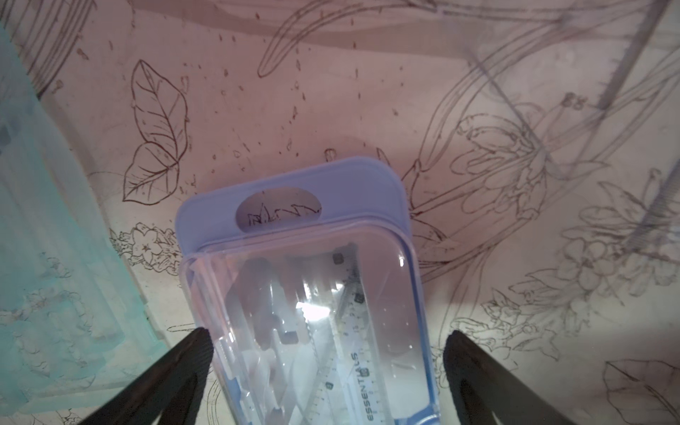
whats closer to the camera pixel (454, 74) or pixel (481, 304)
=> pixel (454, 74)
whats closer to the camera pixel (100, 124) or pixel (543, 66)
=> pixel (543, 66)
Tell me the distance between the camera and pixel (554, 20). (Unit: inches) Digits only.
=> 3.1
Quick one: depth of pixel (477, 232) (inches)? Digits only.
=> 3.9
Please report the distance between the lens and pixel (272, 87). (Unit: inches) Digits only.
=> 3.9
